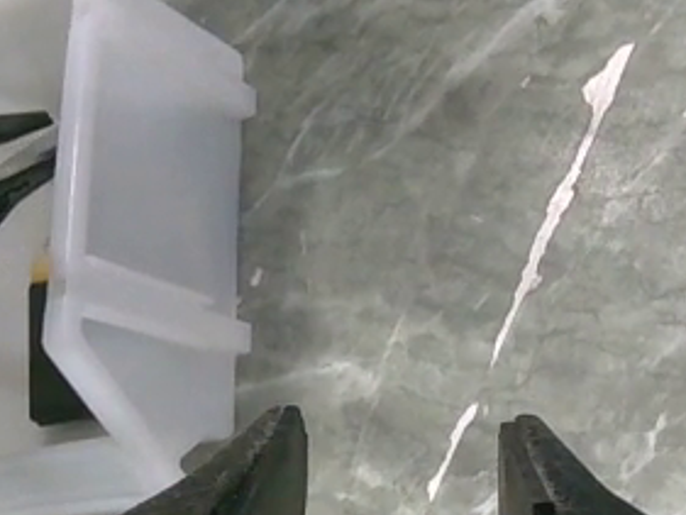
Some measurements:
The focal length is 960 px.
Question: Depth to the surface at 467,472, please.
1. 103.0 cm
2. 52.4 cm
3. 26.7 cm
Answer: 3

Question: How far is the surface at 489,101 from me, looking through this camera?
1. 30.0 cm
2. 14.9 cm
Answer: 1

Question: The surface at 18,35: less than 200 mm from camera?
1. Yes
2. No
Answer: 2

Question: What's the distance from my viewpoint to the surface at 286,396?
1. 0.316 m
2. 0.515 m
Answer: 1

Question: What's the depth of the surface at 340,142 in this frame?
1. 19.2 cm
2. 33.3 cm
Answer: 2

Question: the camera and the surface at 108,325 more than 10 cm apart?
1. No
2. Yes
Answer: 2

